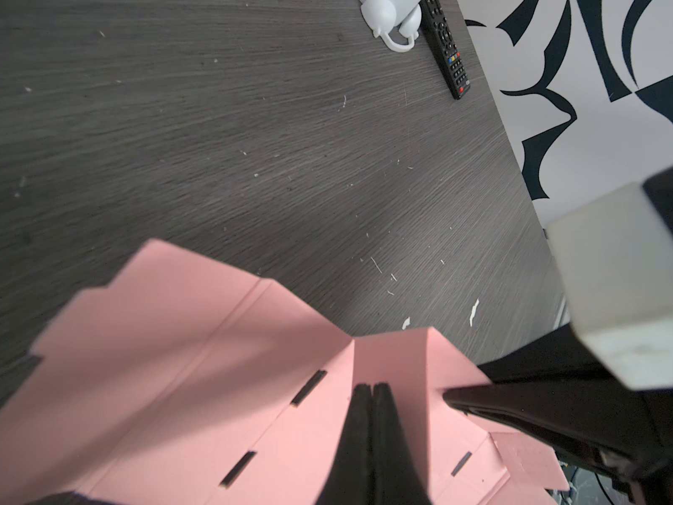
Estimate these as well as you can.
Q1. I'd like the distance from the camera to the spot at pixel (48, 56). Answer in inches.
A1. approximately 5.7 in

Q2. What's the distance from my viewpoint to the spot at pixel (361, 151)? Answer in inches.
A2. approximately 9.8 in

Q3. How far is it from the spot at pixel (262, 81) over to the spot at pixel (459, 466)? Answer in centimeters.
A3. approximately 28.5 cm

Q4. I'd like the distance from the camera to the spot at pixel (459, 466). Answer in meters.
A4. approximately 0.187 m

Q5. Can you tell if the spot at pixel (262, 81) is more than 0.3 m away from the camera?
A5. no

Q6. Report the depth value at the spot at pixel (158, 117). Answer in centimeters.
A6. approximately 16.6 cm

